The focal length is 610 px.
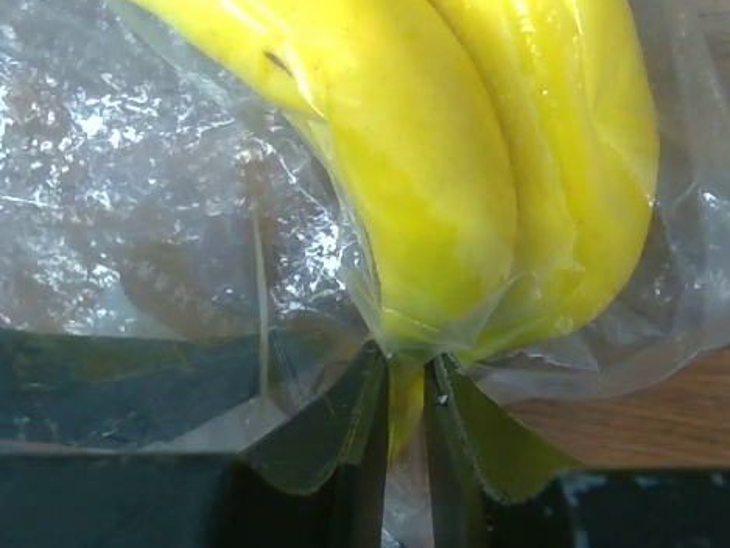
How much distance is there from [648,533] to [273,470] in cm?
5.1

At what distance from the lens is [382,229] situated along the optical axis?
0.419 ft

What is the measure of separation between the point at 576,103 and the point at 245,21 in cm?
7.0

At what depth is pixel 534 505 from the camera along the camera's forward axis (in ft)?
0.131

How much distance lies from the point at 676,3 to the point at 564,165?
0.185 ft

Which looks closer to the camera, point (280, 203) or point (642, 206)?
point (642, 206)

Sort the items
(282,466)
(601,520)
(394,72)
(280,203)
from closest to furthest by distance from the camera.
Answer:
1. (601,520)
2. (282,466)
3. (394,72)
4. (280,203)

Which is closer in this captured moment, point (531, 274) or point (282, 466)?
point (282, 466)

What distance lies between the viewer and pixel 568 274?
5.27 inches

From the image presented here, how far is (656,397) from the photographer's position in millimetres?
180

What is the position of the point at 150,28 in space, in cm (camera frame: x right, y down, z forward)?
(-7.3, -8.3, 21.3)

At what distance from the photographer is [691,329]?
6.61 inches

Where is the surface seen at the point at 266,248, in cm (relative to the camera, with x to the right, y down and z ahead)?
(-3.3, -0.9, 21.4)

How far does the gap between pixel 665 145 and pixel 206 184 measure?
0.492ft

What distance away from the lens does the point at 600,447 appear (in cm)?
19.5

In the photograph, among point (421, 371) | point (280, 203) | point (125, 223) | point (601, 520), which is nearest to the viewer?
point (601, 520)

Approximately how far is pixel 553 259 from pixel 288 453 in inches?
3.10

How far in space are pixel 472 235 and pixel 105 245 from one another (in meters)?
0.162

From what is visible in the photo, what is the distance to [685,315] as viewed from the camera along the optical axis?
0.167 metres

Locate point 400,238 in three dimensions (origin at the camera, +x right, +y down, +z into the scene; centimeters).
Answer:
(0.8, -0.7, 12.7)

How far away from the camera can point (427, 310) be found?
13.5 centimetres

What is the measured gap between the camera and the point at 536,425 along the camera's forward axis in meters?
0.203
